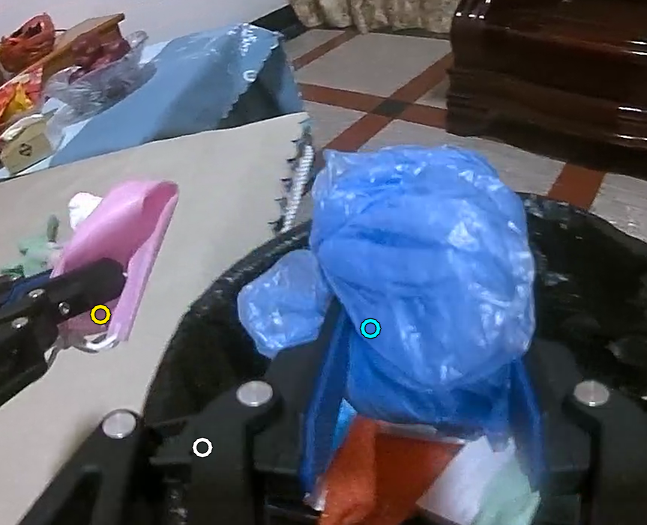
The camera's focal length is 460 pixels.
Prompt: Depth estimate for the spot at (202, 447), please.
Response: 7.3 cm, roughly.

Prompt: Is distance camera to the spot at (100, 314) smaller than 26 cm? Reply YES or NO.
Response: YES.

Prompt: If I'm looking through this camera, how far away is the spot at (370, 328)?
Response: It's roughly 10.9 cm from the lens.

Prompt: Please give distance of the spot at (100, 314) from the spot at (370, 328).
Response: ~15.3 cm

